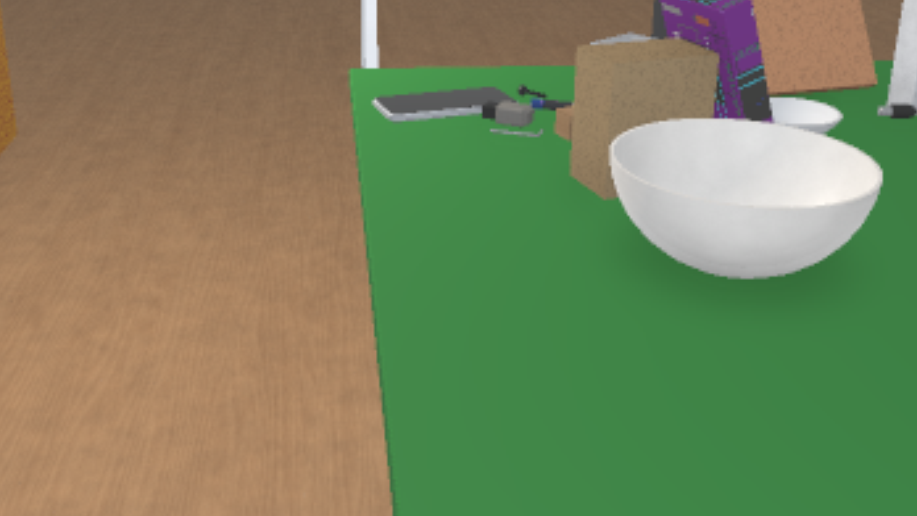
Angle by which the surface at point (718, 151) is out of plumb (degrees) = 21
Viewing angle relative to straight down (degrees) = 65
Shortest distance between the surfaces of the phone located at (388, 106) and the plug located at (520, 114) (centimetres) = 1.1
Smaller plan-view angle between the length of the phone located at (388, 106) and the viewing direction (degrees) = 68
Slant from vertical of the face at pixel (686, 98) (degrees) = 0
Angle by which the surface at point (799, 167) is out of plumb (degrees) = 23
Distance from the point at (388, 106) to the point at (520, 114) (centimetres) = 14.0
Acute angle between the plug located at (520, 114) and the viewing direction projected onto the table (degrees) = 66
